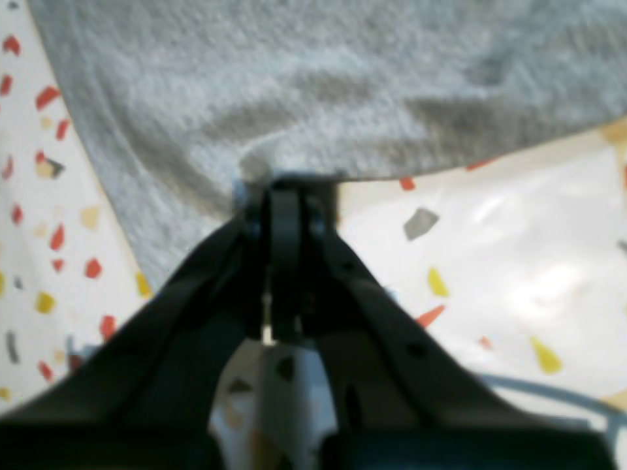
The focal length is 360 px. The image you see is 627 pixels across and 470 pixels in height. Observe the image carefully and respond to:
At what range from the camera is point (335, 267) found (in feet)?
0.288

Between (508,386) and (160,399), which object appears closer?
(160,399)

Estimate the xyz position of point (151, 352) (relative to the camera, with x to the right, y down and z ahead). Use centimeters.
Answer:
(-2.8, 2.0, 5.9)

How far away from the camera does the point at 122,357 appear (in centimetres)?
5.7

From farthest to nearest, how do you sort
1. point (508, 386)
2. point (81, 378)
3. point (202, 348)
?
1. point (508, 386)
2. point (202, 348)
3. point (81, 378)

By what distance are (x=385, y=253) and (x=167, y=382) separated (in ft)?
0.272

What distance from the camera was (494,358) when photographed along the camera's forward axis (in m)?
0.114

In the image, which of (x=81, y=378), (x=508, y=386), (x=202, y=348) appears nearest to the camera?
(x=81, y=378)

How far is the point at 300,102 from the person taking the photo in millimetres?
129

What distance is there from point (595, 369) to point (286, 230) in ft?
0.317

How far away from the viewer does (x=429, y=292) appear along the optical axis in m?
0.119

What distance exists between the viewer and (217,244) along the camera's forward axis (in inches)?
3.65

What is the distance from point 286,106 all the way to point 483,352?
10.6 centimetres

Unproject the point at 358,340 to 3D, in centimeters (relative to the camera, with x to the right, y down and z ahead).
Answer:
(0.9, 2.2, 7.5)

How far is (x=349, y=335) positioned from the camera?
0.080m

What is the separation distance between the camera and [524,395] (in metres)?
0.111

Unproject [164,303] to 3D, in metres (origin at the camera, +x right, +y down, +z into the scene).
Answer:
(-0.031, 0.014, 0.071)

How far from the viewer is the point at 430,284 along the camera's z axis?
0.120 metres

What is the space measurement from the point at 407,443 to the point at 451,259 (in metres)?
0.088

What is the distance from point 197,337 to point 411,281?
74mm

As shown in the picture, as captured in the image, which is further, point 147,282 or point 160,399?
point 147,282

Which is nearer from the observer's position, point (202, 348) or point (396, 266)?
point (202, 348)
